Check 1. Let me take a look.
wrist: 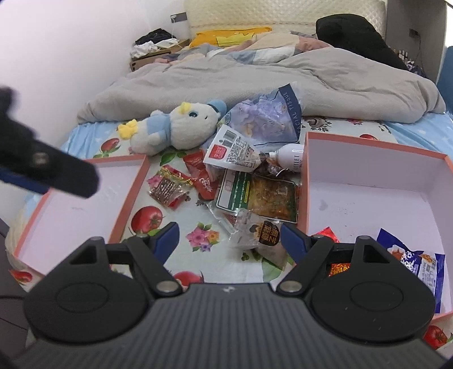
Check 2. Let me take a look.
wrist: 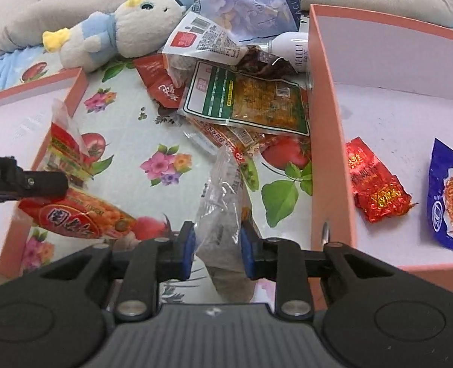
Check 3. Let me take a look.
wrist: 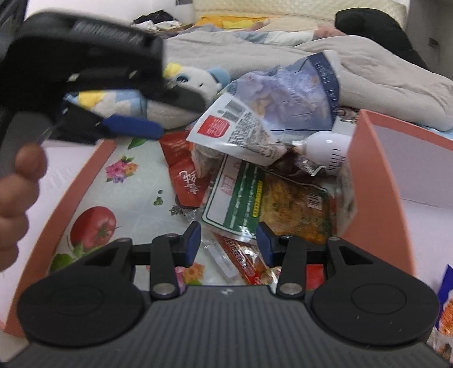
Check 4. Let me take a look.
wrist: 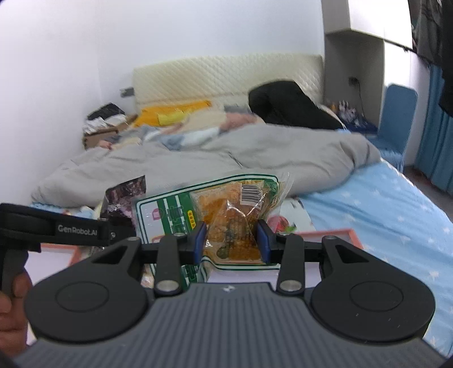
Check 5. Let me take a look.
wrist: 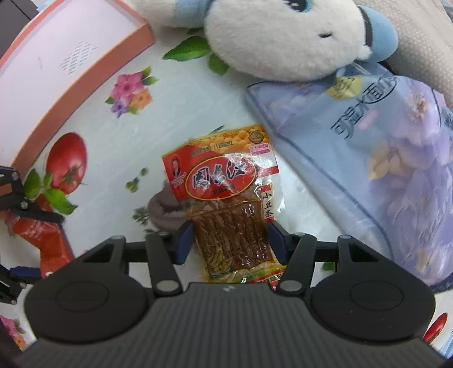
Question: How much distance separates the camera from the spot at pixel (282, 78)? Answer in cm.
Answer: 13.8 centimetres.

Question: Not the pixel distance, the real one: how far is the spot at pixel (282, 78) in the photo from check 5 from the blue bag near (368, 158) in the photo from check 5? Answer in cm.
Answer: 9.2 centimetres.

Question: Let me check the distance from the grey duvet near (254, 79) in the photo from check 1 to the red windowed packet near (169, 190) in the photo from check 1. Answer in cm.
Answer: 45.4 centimetres.

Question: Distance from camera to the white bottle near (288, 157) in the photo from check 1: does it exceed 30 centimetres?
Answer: Yes.

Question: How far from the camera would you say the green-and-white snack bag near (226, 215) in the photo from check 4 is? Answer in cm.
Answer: 14.4 centimetres.

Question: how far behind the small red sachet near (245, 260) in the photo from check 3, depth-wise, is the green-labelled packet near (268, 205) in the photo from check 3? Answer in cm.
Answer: 3.1 centimetres.

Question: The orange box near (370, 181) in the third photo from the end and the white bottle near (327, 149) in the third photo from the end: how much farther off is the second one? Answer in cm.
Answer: 10.4 centimetres.

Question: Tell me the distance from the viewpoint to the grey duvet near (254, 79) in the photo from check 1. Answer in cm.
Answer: 62.1 centimetres.

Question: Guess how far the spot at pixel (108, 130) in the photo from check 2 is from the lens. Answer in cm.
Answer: 34.4 centimetres.

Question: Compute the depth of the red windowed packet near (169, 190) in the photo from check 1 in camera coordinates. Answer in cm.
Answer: 42.2 centimetres.

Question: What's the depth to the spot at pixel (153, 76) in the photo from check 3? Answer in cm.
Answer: 10.2 centimetres.

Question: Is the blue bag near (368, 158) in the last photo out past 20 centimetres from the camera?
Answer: No.

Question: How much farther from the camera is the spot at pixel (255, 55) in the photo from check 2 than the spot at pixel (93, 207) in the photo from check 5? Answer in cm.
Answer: 16.4 centimetres.

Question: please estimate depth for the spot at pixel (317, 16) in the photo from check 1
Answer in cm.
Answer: 121.2 centimetres.

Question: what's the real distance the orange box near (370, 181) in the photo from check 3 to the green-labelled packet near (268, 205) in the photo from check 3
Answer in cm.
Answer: 10.8 centimetres.

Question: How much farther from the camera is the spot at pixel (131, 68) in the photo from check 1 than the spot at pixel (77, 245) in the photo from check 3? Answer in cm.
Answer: 133.3 centimetres.

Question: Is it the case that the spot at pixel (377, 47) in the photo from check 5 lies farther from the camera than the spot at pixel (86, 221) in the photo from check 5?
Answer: No.

